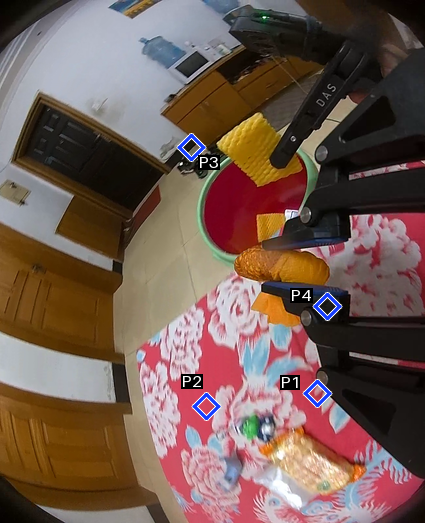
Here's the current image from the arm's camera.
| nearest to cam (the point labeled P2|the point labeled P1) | The point labeled P1 |
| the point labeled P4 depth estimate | 6.8 centimetres |
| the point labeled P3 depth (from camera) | 204.3 centimetres |
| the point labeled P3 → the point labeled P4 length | 242.7 centimetres |
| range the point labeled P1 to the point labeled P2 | 14.4 centimetres |
